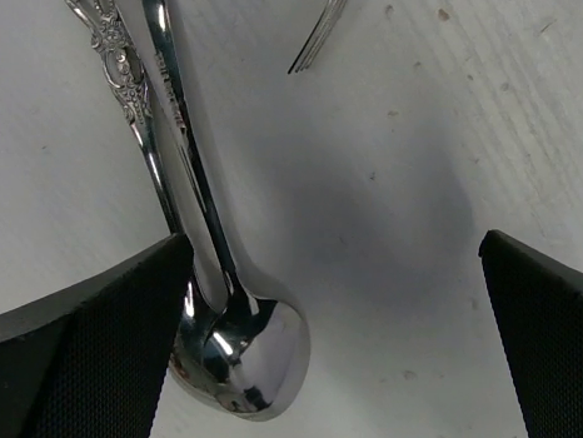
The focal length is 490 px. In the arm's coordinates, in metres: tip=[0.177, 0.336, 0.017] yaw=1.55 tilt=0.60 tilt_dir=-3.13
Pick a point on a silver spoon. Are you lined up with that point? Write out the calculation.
Silver spoon: pixel (254, 349)
Spot straight below the gripper: (337, 223)
Gap right in the picture ≈ -0.029 m
Gap up in the picture ≈ -0.046 m
Picture right, in the arm's axes = (cos(yaw), sin(yaw)) = (cos(1.55), sin(1.55)) = (0.021, 1.000)
Picture up, in the arm's axes = (-sin(yaw), cos(yaw)) = (-1.000, 0.021)
Move = gap right × picture right + gap up × picture up = -0.029 × (0.021, 1.000) + (-0.046) × (-1.000, 0.021) = (0.045, -0.030) m
New position = tip + move = (0.177, 0.336) + (0.045, -0.030) = (0.222, 0.306) m
Length of the move = √(0.045² + (-0.030)²) = 0.054 m
Lined up (within 0.02 m)? 0.054 ≥ 0.02, so no
